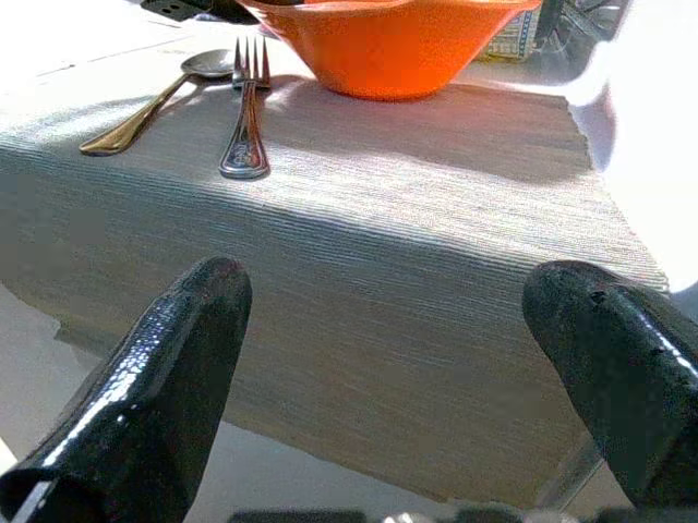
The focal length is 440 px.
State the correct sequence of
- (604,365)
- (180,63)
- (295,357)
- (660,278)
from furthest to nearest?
(180,63) → (295,357) → (660,278) → (604,365)

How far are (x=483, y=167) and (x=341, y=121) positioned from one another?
8.5cm

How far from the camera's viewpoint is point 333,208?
0.16 m

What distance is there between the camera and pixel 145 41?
15.32 inches

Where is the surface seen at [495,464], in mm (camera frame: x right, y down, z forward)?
(70, 98, 206)

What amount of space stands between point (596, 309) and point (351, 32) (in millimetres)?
205

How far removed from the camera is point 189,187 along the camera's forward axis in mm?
173

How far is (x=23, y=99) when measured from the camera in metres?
0.24

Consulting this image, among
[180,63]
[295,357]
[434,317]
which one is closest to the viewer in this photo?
[434,317]

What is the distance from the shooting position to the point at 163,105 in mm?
246

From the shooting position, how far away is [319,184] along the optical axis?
6.99 inches

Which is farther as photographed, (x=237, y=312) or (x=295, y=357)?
(x=295, y=357)

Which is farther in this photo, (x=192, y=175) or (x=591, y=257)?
(x=192, y=175)

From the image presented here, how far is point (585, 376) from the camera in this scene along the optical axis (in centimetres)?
8.3

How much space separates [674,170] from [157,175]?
0.20 m

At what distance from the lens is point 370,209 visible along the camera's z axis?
163 mm

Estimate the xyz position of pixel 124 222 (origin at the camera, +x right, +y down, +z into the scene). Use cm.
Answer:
(-9.8, -1.5, 19.3)

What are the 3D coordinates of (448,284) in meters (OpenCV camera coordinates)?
(0.035, 0.010, 0.152)

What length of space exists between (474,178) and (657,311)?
12.7 centimetres

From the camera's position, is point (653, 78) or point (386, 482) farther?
point (386, 482)

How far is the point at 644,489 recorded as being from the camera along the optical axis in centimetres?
6.9

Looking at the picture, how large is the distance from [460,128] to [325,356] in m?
0.14

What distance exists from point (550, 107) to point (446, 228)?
0.18 meters
